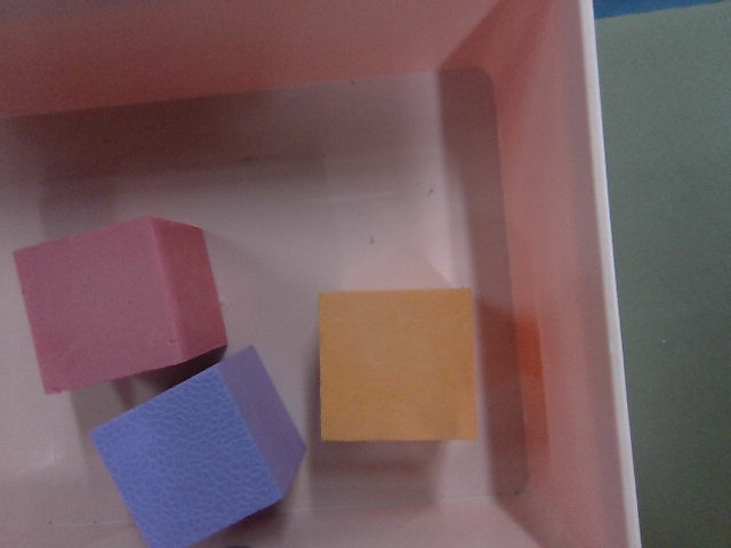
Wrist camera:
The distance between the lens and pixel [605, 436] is 7.0 in.
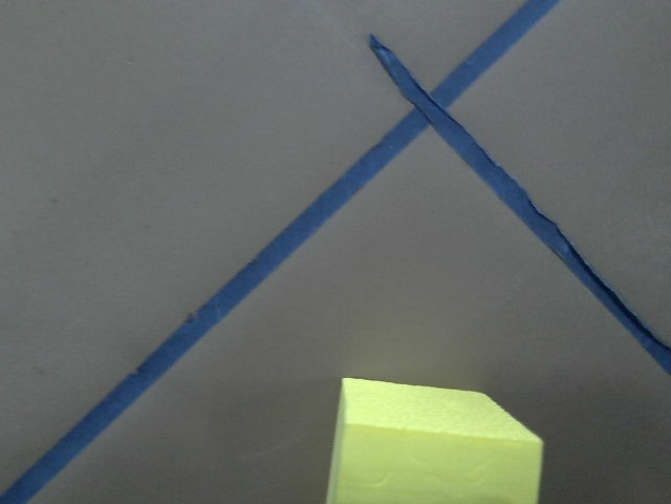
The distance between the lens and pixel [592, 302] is 8.0 in.
